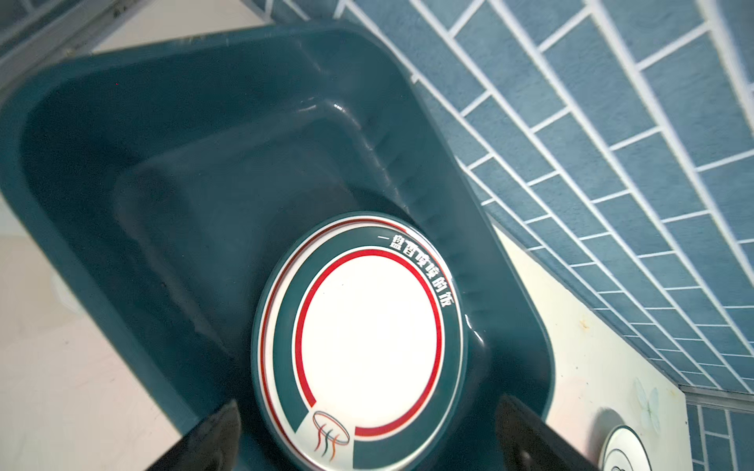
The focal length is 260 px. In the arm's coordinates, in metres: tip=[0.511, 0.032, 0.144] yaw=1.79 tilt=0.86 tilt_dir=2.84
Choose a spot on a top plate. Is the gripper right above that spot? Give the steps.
Top plate: at (359, 347)
Spot straight below the gripper: (288, 374)
Gap right in the image ≈ 0.063 m
Gap up in the image ≈ 0.014 m
Image right, in the arm's axes = (cos(yaw), sin(yaw)) = (cos(1.79), sin(1.79)) = (-0.217, 0.976)
Image up, in the arm's axes = (-sin(yaw), cos(yaw)) = (-0.976, -0.217)
Move = gap right × image right + gap up × image up = 0.063 × (-0.217, 0.976) + 0.014 × (-0.976, -0.217) = (-0.027, 0.058) m
New position = tip + move = (0.511, 0.032) + (-0.027, 0.058) = (0.484, 0.090) m
Distance to move = √((-0.027)² + 0.058²) = 0.064 m
Lined up (within 0.02 m)? 0.064 ≥ 0.02, so no
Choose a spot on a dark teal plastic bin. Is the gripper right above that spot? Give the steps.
Dark teal plastic bin: at (179, 152)
Spot straight below the gripper: (288, 374)
Gap right in the image ≈ -0.082 m
Gap up in the image ≈ 0.141 m
Image right, in the arm's axes = (cos(yaw), sin(yaw)) = (cos(1.79), sin(1.79)) = (-0.217, 0.976)
Image up, in the arm's axes = (-sin(yaw), cos(yaw)) = (-0.976, -0.217)
Move = gap right × image right + gap up × image up = -0.082 × (-0.217, 0.976) + 0.141 × (-0.976, -0.217) = (-0.120, -0.111) m
New position = tip + move = (0.511, 0.032) + (-0.120, -0.111) = (0.391, -0.079) m
Distance to move = √((-0.120)² + (-0.111)²) = 0.163 m
Lined up (within 0.02 m)? 0.163 ≥ 0.02, so no
